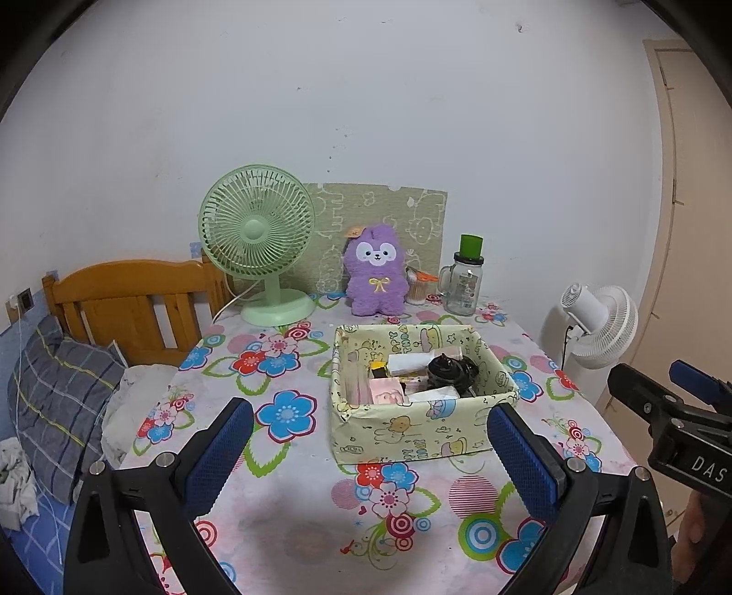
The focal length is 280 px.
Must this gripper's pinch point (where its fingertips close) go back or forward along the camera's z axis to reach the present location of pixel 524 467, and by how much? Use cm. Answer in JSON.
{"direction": "back", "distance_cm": 5.6}

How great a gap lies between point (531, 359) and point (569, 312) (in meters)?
0.369

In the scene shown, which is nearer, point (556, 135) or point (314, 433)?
point (314, 433)

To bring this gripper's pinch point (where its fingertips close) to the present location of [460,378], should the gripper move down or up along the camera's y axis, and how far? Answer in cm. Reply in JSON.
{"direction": "down", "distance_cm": 2.7}

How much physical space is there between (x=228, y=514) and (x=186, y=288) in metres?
0.641

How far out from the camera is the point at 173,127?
47.7 centimetres

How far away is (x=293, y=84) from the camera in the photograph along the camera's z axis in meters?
0.486

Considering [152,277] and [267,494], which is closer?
[267,494]

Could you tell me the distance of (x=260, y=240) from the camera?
0.446 metres

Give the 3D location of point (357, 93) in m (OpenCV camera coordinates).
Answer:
(-0.026, -0.546, 0.516)

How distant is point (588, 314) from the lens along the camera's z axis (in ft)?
2.140

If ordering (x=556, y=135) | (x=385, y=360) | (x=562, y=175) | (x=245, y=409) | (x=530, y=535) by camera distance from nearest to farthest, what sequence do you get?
1. (x=245, y=409)
2. (x=530, y=535)
3. (x=385, y=360)
4. (x=556, y=135)
5. (x=562, y=175)

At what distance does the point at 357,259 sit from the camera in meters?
0.623

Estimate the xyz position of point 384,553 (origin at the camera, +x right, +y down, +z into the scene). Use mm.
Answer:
(14, 215, 193)

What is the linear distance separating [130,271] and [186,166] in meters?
0.356

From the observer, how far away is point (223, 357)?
0.457 meters

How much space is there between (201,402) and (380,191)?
0.596 meters

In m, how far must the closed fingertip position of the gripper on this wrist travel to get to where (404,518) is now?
0.194

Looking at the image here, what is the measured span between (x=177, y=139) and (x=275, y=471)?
2.597 feet

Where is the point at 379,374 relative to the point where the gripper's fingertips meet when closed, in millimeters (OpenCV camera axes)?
(14, 36, 229)

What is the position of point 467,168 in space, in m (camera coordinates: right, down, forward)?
(0.258, -0.394, 0.626)

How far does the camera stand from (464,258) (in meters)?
0.601

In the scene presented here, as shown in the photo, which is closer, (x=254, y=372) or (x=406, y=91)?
(x=254, y=372)

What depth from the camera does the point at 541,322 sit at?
2.821 ft

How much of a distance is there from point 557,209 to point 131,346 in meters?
1.474

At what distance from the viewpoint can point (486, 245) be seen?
2.381 feet

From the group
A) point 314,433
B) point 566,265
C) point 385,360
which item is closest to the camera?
point 314,433
